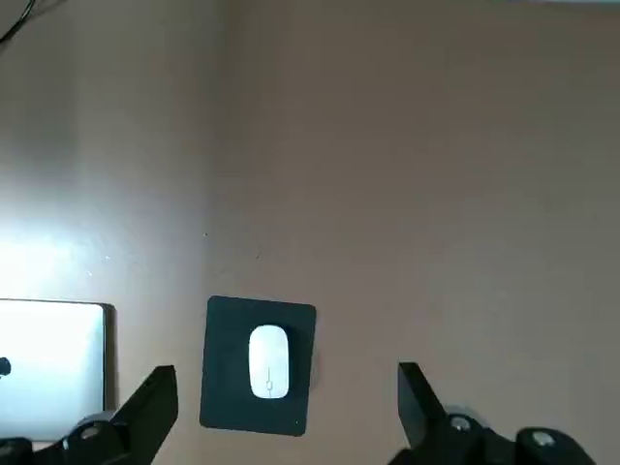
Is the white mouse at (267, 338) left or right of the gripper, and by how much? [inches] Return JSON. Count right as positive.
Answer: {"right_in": -2.1}
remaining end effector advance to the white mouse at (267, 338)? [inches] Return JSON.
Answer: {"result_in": 14.2}
